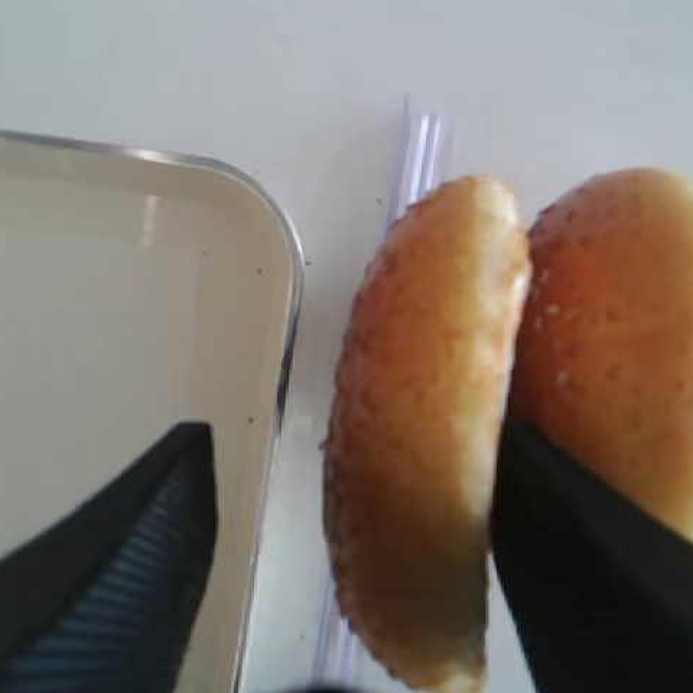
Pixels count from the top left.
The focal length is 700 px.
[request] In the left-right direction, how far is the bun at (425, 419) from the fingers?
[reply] Right by 0.4 in
